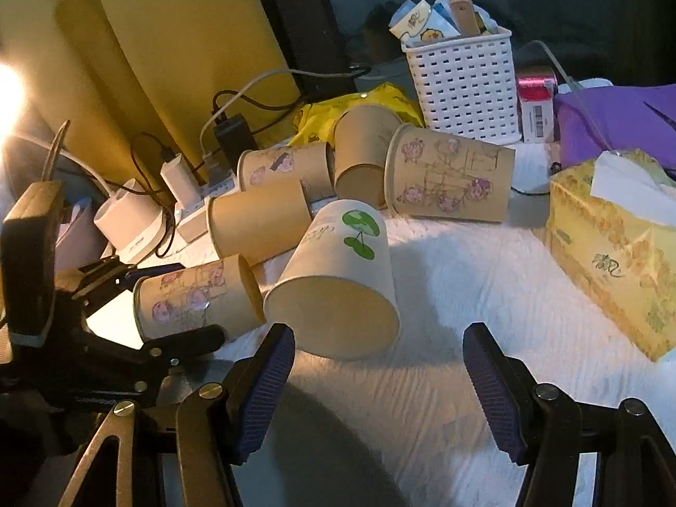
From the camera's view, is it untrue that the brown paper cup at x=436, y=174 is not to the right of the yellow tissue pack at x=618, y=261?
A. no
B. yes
A
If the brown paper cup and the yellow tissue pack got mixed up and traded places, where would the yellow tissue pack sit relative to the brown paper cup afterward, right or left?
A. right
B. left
B
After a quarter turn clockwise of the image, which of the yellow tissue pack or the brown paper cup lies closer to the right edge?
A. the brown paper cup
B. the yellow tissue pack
A
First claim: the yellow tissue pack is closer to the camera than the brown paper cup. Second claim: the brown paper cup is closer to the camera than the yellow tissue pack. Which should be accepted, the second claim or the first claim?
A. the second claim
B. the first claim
B
